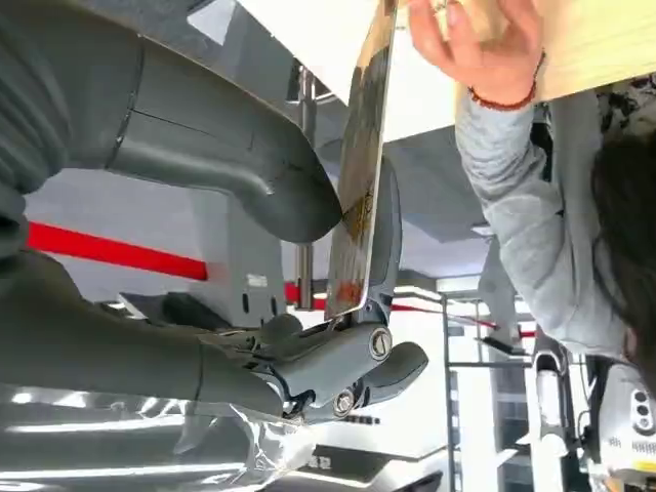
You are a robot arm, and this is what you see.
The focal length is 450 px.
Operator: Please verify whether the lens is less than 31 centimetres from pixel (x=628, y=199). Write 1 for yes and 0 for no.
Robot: 0
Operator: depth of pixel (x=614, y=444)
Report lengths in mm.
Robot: 1441
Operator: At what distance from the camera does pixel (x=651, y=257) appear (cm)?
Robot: 52.0
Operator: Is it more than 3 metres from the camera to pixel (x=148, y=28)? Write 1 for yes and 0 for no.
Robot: 0
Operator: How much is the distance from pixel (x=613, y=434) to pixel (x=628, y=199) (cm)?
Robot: 127.4
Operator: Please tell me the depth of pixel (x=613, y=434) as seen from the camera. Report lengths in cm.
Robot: 144.9
